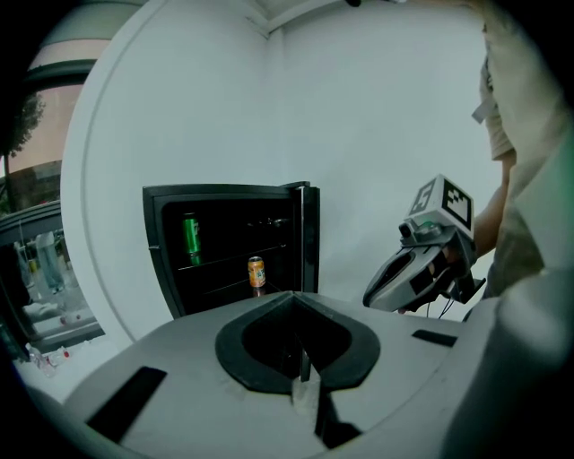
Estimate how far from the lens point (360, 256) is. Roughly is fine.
Measured from the camera, point (360, 256) is 0.64 meters away.

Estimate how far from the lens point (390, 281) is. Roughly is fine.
Measured from the camera, point (390, 281) is 0.13 meters away.

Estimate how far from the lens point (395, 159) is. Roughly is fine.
Measured from the camera, point (395, 159) is 0.48 meters away.

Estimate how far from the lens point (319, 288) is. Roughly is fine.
Measured from the camera, point (319, 288) is 0.80 meters away.

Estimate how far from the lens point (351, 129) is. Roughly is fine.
Measured from the camera, point (351, 129) is 0.56 meters away.

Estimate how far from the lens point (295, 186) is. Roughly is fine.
Measured from the camera, point (295, 186) is 0.36 meters away.

